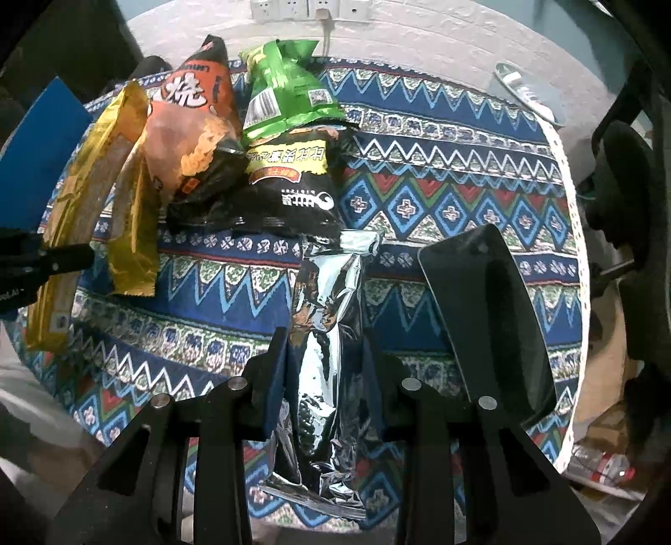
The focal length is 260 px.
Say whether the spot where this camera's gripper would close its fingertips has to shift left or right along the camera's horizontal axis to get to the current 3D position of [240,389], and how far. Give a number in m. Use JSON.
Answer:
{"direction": "left", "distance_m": 0.028}

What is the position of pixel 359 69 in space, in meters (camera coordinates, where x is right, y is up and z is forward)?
(0.034, 0.198, 0.196)

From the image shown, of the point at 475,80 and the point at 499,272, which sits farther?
the point at 475,80

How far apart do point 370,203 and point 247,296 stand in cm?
11.1

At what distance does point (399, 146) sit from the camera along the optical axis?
195 mm

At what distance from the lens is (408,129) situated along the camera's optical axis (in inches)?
7.88

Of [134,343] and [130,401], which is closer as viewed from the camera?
[130,401]

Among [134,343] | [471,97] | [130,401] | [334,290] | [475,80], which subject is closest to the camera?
[334,290]

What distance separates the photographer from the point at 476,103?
189 millimetres

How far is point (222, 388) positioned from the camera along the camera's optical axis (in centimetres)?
7.4

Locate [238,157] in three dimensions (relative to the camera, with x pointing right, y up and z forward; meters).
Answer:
(-0.049, 0.065, 0.132)

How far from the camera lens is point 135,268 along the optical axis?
6.08 inches

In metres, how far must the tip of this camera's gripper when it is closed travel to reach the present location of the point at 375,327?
0.046

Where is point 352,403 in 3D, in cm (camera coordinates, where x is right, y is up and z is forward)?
(1.2, -5.6, 10.0)

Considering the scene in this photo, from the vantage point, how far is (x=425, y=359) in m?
0.153

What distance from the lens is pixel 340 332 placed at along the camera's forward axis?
0.100m

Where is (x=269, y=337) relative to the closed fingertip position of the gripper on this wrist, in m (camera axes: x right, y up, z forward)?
(-0.037, -0.006, 0.031)

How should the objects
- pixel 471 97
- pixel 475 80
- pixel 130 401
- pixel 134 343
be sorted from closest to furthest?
pixel 130 401
pixel 134 343
pixel 471 97
pixel 475 80

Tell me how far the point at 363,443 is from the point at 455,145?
24.5cm

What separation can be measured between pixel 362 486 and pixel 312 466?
0.074 m

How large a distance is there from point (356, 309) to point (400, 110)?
20.0 centimetres

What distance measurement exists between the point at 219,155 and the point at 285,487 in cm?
16.6

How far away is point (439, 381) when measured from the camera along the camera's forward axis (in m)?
0.148

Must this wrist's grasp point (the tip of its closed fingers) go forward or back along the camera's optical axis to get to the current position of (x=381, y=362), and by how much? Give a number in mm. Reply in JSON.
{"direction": "back", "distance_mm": 40}

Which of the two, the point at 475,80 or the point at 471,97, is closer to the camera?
the point at 471,97

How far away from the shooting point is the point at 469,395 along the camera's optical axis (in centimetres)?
13.6

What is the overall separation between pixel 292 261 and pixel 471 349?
0.135 metres
